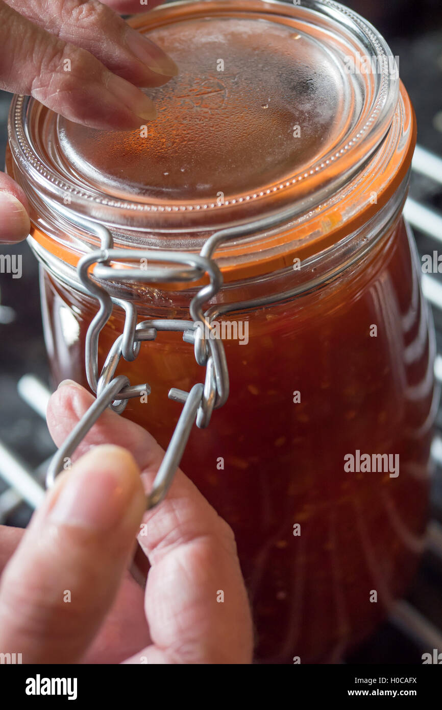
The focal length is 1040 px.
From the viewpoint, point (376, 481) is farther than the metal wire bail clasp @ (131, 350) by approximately 0.056 meters.
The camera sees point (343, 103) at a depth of 0.298 meters.
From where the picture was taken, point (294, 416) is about 0.289 meters away.
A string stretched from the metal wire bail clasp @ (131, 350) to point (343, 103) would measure 0.099 meters.
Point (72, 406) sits 0.278 meters from the camera.
